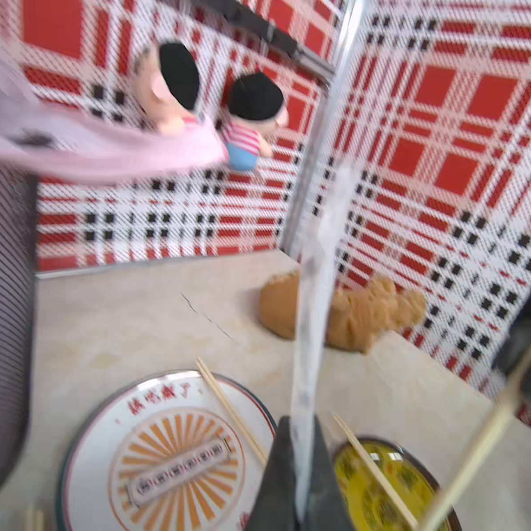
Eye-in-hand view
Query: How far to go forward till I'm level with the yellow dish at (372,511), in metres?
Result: 0.109
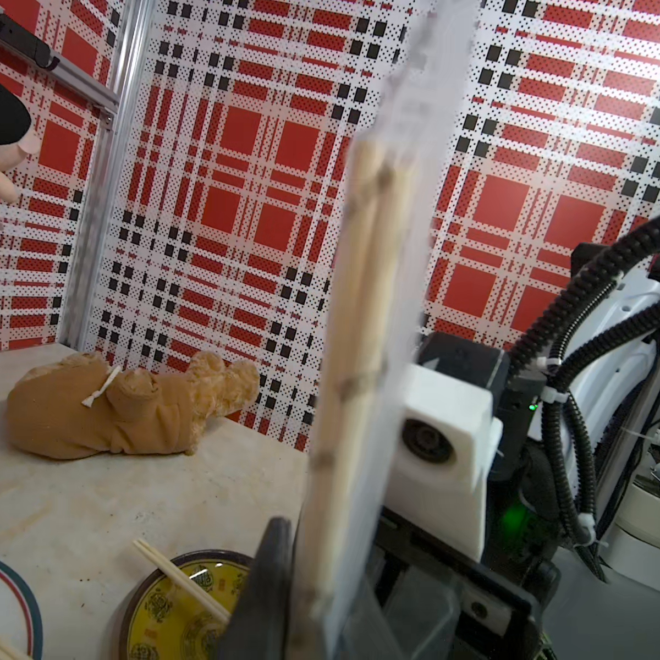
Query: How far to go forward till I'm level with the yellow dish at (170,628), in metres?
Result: 0.098
